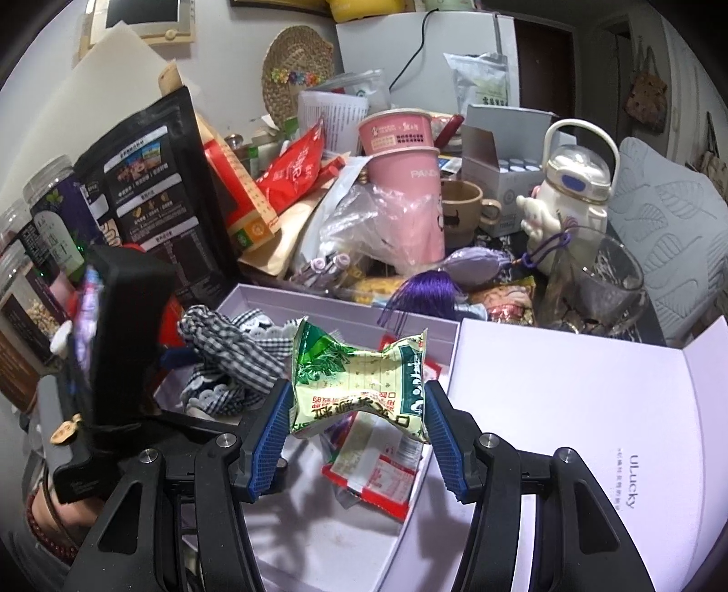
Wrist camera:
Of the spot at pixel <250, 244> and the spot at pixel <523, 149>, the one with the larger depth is the spot at pixel <523, 149>.
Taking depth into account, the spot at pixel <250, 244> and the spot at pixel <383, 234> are 13 cm apart.
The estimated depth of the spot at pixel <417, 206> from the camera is 23 cm.
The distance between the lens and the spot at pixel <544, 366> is 15 cm.
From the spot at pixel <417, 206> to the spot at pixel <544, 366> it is 17 cm.
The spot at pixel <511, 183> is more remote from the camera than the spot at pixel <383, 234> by 7 cm.
